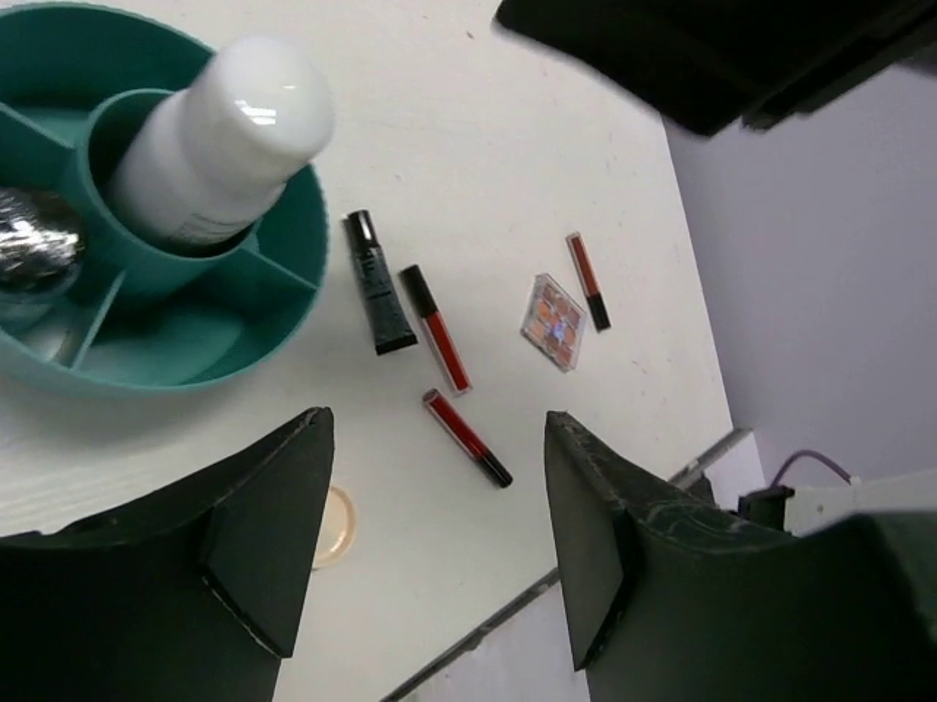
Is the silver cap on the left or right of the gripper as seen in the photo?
I'm going with left.
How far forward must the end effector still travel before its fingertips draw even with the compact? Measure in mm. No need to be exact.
Around 56 millimeters to go.
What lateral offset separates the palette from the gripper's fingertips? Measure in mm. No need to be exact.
94 millimeters to the right, approximately.
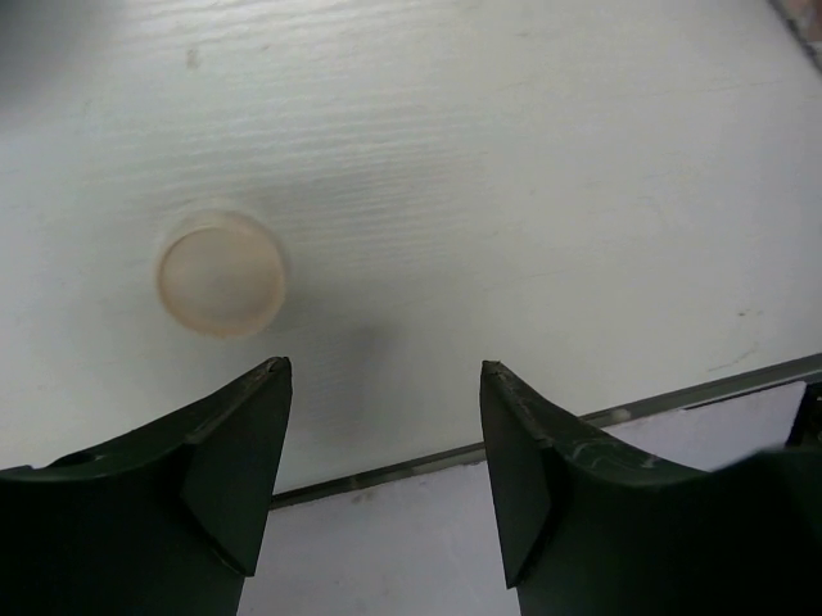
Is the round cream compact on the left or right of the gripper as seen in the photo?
I'm going with left.
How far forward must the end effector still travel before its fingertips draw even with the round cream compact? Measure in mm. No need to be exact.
Around 54 millimeters to go.
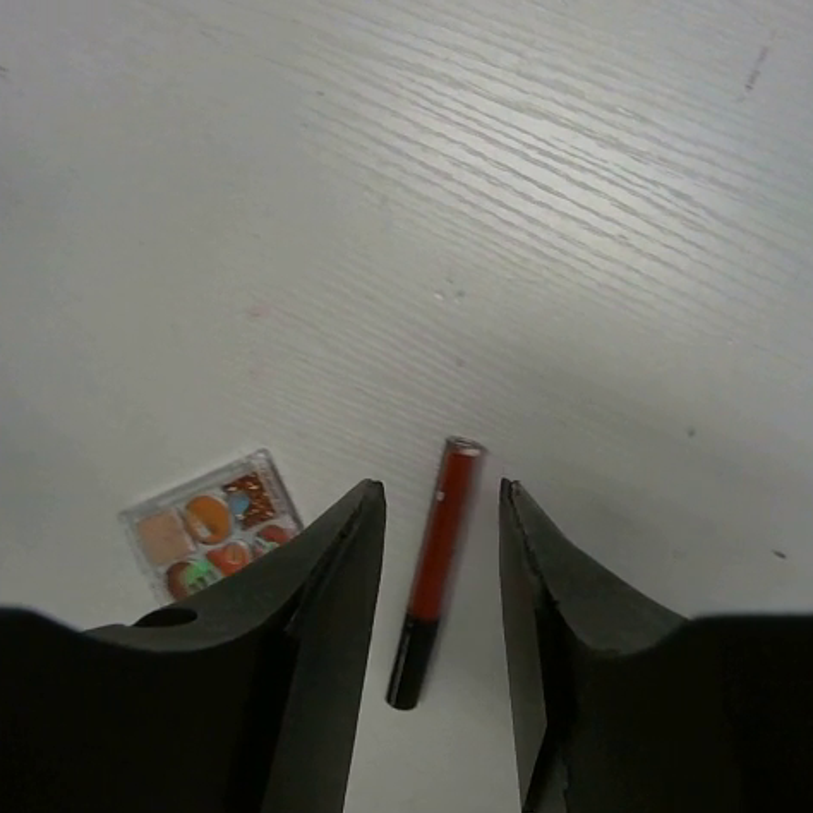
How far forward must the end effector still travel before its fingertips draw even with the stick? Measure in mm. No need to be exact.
Around 29 millimeters to go.
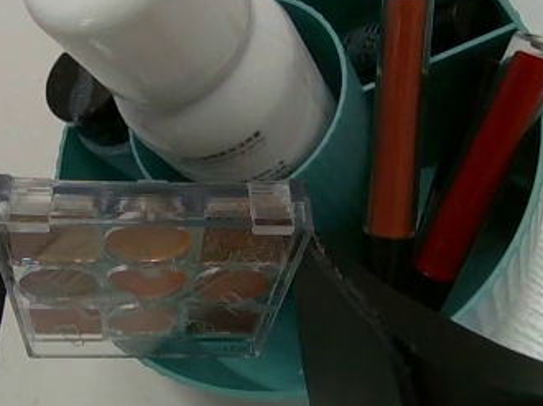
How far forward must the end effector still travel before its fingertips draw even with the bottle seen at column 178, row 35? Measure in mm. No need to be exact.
Around 9 millimeters to go.
